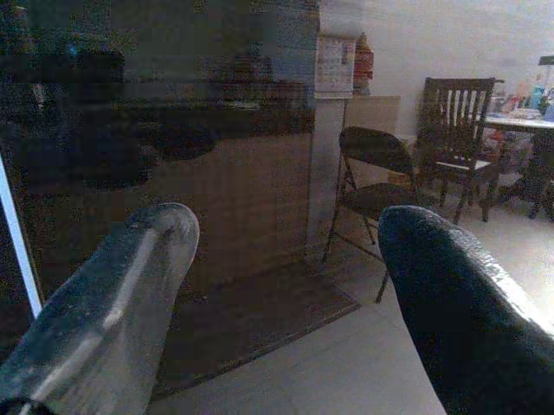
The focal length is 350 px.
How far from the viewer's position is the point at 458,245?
2.90 inches

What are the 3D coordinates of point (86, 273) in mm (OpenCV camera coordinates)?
(-34, 12, 61)

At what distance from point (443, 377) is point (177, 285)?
61 millimetres

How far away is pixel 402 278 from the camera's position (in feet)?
0.276

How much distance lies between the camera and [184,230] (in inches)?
3.48

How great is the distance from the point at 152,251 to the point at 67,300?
18mm

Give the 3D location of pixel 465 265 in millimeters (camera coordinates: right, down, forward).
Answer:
(36, 12, 66)

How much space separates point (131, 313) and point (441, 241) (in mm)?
63

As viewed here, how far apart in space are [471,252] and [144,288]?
0.064 meters

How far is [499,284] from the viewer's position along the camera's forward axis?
62mm

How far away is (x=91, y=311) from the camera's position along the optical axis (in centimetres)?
5.5

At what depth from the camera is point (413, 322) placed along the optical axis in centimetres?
7.9

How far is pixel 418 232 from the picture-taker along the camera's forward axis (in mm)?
80

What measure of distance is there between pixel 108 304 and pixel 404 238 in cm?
6.5

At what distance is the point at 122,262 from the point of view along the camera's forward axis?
6.4 centimetres

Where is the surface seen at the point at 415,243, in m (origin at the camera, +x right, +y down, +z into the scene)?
(0.031, 0.009, 0.079)

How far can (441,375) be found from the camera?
72mm
